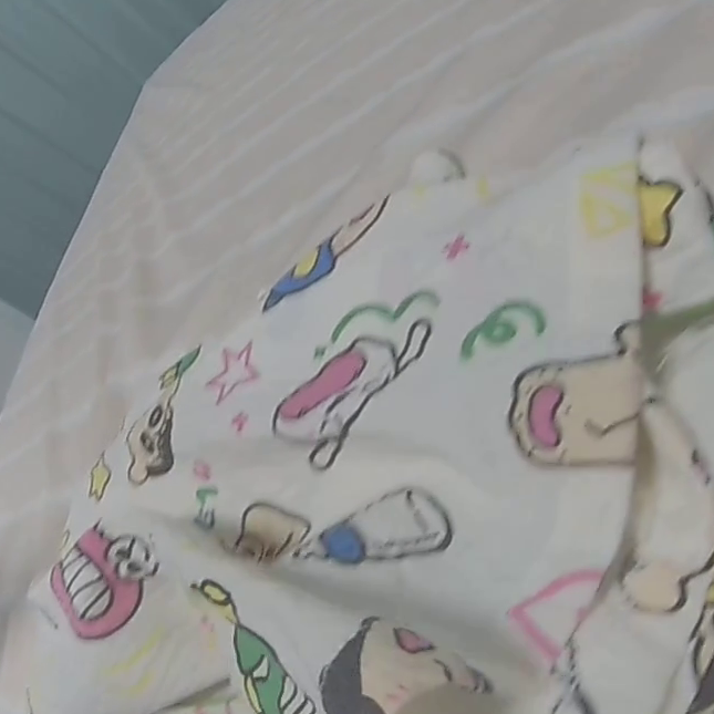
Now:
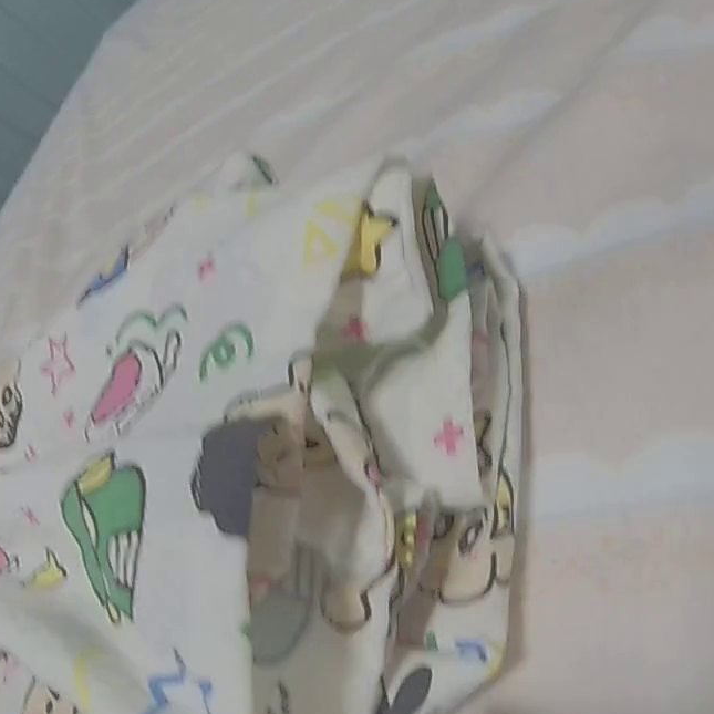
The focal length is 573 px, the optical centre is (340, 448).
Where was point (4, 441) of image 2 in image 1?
[160, 465]
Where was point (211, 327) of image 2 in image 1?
[477, 308]
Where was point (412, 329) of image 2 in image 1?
[712, 298]
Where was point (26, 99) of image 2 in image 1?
[64, 160]
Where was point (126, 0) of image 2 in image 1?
[158, 56]
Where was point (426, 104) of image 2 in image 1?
[585, 104]
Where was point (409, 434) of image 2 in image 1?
out of view
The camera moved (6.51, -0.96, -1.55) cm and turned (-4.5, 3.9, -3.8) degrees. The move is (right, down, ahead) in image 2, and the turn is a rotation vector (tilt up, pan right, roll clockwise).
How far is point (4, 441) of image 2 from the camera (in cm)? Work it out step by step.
Same point in image 1: (160, 465)
Lens distortion: too large to triangulate
Depth ≈ 23.1 cm
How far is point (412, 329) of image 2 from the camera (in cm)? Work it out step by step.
Same point in image 1: (712, 298)
Lens distortion: too large to triangulate
Depth ≈ 13.6 cm
